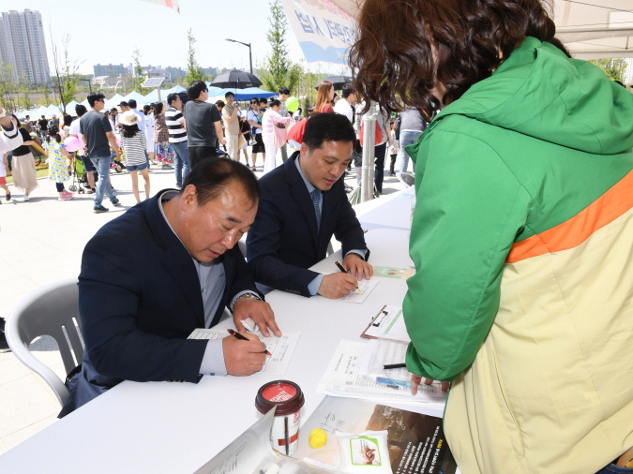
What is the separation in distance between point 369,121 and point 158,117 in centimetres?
743

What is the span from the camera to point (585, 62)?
838 millimetres

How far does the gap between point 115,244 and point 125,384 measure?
0.41m

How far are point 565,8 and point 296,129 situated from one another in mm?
3216

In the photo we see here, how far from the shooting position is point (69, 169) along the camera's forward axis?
854 cm

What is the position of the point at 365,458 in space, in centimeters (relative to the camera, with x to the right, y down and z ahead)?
(11, 48, 101)

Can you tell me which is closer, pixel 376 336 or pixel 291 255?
pixel 376 336

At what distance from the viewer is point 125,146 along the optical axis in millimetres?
6919

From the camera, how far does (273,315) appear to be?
5.26 ft

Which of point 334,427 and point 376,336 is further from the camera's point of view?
point 376,336

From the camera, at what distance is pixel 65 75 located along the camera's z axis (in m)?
17.9

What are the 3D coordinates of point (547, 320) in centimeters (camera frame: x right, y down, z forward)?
(35, 13, 69)

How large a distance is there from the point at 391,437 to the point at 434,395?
0.62ft

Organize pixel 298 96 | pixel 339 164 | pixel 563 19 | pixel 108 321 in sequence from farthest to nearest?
1. pixel 298 96
2. pixel 563 19
3. pixel 339 164
4. pixel 108 321

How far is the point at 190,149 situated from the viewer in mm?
6816

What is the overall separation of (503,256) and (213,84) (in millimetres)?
14195

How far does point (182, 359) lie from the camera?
1.26 meters

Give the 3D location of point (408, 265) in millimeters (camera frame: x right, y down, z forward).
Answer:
(444, 138, 2223)

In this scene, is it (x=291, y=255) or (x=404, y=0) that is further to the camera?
(x=291, y=255)

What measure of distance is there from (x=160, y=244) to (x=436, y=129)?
1055 millimetres

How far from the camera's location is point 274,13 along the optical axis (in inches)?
885

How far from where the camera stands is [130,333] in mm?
1322

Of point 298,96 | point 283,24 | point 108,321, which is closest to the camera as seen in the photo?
point 108,321
